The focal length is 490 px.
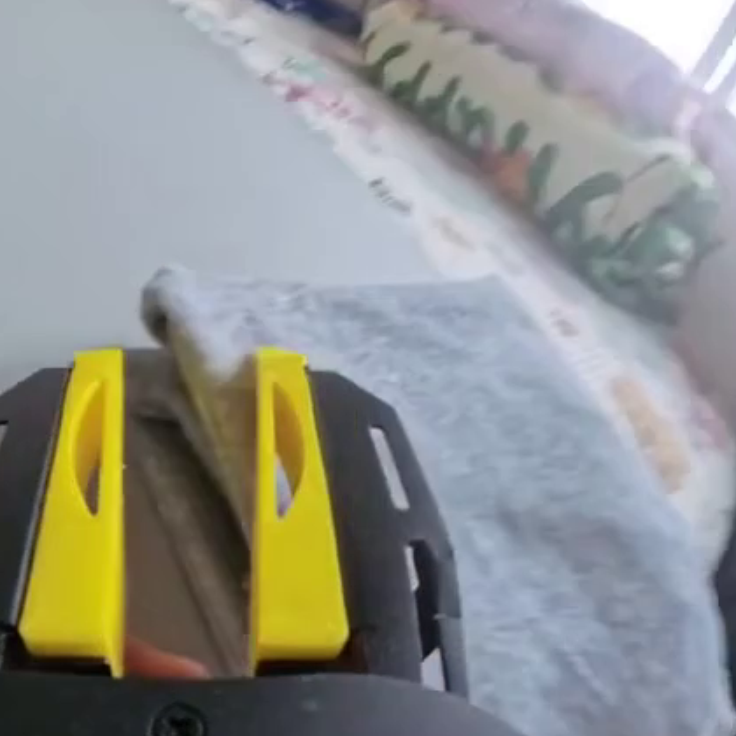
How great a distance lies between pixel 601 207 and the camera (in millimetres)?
1133

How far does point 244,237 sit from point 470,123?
3.777 feet

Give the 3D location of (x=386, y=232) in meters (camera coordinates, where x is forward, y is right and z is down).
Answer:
(0.628, 0.028, -0.171)

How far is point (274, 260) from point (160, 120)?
0.899 ft

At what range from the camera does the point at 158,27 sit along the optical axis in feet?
2.748

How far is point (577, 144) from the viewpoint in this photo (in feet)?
3.804

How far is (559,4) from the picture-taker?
1.284m

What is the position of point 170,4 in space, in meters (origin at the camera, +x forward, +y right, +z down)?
(1.078, -0.477, -1.035)

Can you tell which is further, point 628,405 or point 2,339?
point 628,405

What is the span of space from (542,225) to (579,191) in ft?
0.480

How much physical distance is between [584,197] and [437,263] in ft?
2.322

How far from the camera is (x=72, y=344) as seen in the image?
0.263m

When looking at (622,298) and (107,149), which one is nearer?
(107,149)

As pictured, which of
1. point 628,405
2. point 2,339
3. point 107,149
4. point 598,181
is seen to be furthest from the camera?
point 598,181

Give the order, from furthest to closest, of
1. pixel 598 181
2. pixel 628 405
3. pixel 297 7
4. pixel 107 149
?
pixel 297 7 → pixel 598 181 → pixel 628 405 → pixel 107 149

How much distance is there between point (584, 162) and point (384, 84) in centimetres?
76.6

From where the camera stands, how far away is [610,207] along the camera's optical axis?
1121 mm

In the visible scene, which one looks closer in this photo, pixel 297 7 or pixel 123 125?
pixel 123 125

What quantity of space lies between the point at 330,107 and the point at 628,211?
73.9 cm

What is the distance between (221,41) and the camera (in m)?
1.018

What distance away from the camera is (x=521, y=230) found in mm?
1150

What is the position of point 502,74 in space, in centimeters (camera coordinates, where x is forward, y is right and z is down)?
(130.6, 44.6, -82.5)

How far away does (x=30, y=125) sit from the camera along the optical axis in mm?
378
